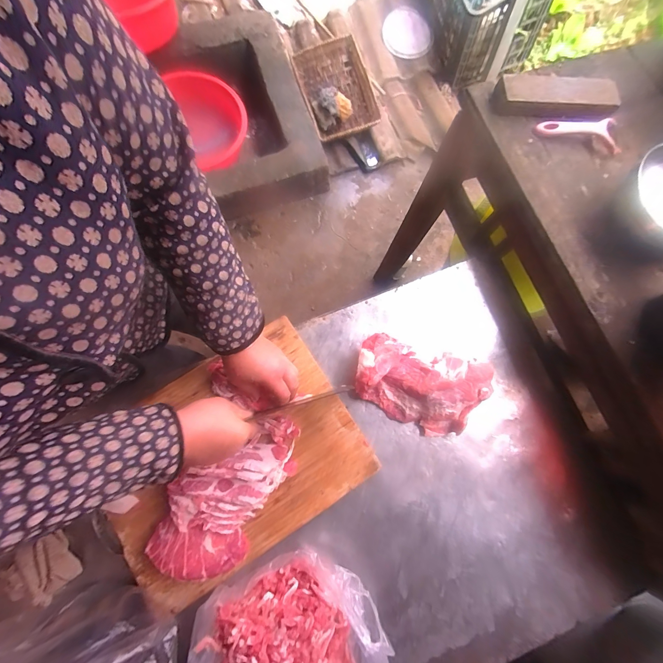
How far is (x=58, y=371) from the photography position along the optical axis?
22.8 cm

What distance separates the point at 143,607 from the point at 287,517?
0.723 feet

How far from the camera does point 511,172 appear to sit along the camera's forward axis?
50.7 cm

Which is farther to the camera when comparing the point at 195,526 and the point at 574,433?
the point at 574,433

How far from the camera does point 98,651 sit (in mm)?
366

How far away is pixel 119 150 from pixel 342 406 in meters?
0.42

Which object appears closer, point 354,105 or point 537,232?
point 537,232

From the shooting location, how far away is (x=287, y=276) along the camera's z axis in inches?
51.43

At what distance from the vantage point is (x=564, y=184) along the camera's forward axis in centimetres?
50.0

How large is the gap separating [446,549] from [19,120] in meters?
0.66

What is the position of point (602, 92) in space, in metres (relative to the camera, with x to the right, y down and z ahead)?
(0.437, -0.385, 0.504)

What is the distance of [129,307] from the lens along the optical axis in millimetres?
268

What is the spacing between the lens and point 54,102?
0.532 ft

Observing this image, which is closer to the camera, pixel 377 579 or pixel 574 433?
pixel 377 579

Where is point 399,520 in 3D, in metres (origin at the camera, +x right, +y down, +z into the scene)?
(0.110, 0.305, 0.505)

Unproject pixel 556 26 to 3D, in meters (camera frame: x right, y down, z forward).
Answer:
(1.018, -1.379, 1.415)

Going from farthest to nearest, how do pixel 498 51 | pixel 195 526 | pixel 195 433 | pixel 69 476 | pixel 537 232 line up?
pixel 498 51
pixel 537 232
pixel 195 526
pixel 195 433
pixel 69 476

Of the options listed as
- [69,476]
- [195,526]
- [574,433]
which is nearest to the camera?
[69,476]

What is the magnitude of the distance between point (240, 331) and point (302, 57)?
4.832 feet

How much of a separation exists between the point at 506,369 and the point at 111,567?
72.6 centimetres

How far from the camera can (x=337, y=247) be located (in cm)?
130.9

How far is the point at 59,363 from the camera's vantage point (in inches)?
8.57

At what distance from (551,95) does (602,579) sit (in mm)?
776
